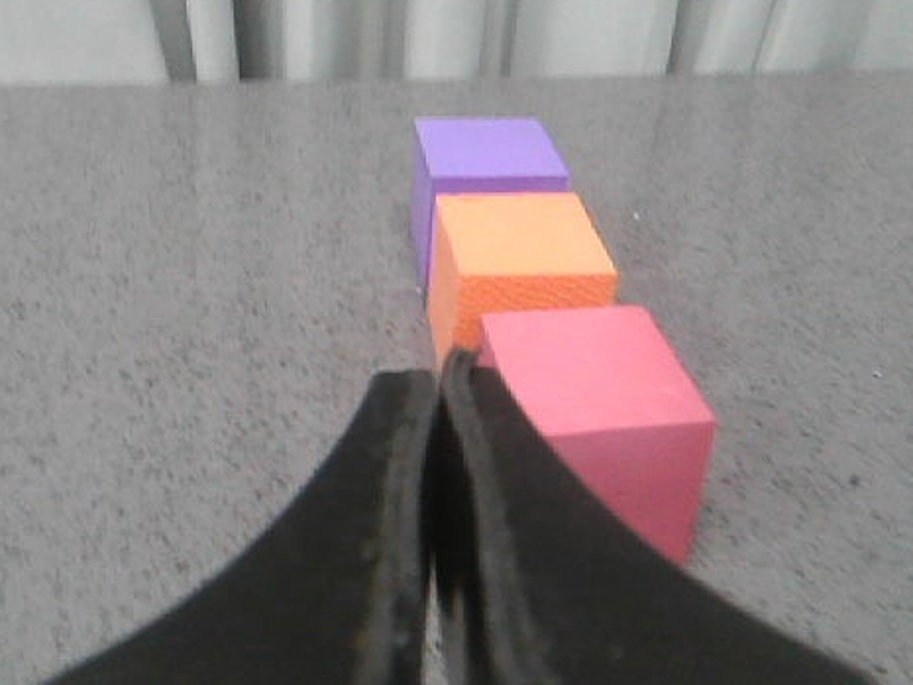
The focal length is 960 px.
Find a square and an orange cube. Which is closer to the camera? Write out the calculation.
Square: pixel (599, 381), depth ≈ 29.0 cm
Orange cube: pixel (507, 252), depth ≈ 35.1 cm
Comparison: 29.0 < 35.1
Answer: square
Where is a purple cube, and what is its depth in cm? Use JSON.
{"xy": [464, 154], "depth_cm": 42.4}
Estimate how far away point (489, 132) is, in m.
0.444
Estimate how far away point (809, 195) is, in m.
0.538
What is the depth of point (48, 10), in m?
0.593
